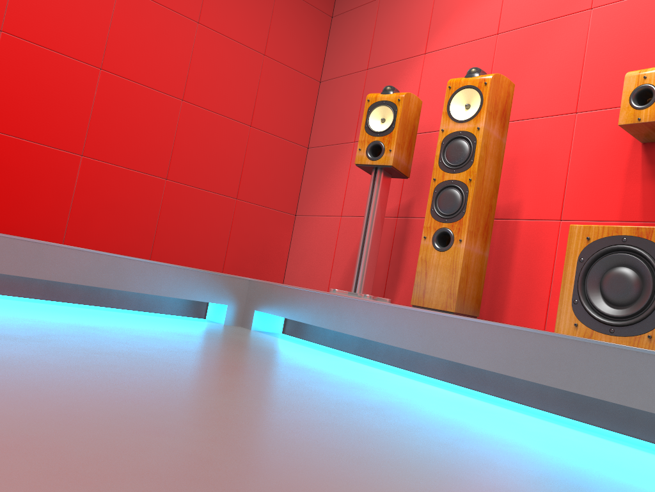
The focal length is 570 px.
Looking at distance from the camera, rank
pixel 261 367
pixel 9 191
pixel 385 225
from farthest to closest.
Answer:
1. pixel 385 225
2. pixel 9 191
3. pixel 261 367

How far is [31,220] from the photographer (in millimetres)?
2983

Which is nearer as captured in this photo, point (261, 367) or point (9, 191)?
point (261, 367)

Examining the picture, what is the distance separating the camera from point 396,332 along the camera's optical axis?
6.89ft

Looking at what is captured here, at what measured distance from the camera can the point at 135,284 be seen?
8.34 feet

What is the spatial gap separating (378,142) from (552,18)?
1051 millimetres

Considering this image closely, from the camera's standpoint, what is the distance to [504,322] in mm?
2660

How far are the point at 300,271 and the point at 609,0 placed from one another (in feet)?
7.78

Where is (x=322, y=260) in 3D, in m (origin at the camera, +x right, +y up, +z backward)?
(-0.04, -0.10, -3.76)

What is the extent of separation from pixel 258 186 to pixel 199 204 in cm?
46

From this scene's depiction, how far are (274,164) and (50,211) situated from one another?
1488 millimetres

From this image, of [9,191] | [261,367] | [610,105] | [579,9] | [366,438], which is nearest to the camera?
[366,438]

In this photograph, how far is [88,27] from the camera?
3116 millimetres

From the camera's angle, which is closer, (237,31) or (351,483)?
(351,483)

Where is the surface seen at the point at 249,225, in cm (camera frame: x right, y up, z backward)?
(-53, 14, -384)

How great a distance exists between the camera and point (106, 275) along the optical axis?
246 cm

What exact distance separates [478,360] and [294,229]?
7.89 ft

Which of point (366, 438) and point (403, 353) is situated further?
point (403, 353)

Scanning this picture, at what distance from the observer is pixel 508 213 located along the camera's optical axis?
108 inches

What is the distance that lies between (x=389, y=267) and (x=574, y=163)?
1.17 metres

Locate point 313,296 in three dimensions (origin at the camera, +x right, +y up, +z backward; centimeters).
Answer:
(-6, -22, -251)

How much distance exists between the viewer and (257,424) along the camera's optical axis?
1011 millimetres

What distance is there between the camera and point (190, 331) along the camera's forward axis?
7.51ft
